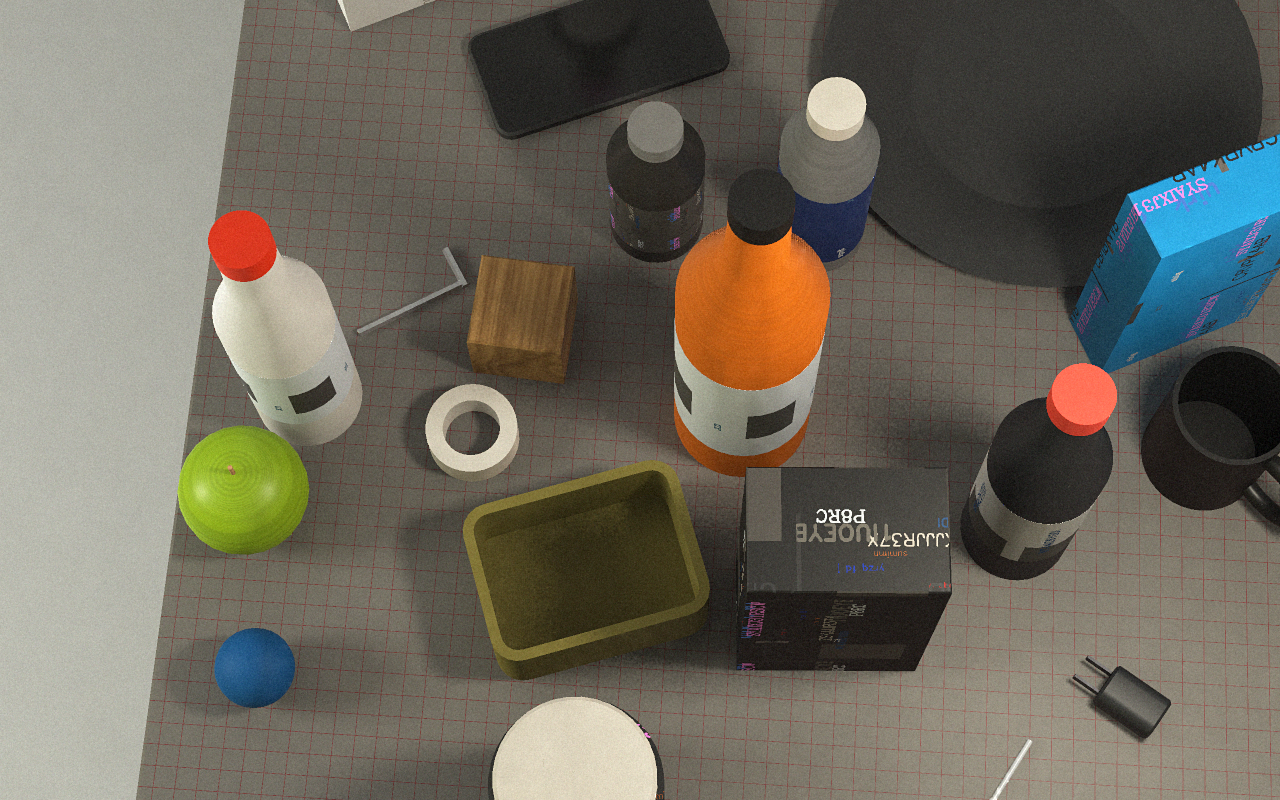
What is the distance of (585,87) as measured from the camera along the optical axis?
4.544ft

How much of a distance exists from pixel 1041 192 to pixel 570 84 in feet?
0.93

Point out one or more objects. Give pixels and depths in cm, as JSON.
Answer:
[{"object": "plate", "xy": [1039, 117], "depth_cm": 138.0}, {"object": "ball", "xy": [254, 667], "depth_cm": 124.2}]

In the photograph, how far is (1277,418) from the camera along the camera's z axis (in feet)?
4.15

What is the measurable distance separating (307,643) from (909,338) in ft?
1.24

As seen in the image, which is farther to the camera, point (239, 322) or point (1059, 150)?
point (1059, 150)

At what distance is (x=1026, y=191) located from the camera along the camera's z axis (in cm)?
136.5

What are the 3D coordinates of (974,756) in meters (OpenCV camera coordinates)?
(0.180, 0.192, 1.265)

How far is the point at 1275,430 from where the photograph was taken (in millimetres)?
1270

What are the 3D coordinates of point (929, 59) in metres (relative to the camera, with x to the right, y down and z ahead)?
(0.171, -0.201, 1.393)

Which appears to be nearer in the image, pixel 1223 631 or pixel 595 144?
pixel 1223 631

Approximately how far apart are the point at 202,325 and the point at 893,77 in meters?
0.43

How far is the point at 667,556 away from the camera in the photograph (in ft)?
4.26

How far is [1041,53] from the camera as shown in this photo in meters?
1.39

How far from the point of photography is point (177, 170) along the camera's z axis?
2238 mm

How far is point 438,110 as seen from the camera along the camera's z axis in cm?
139.0

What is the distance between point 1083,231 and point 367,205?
1.358 feet

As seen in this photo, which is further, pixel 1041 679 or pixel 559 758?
pixel 1041 679
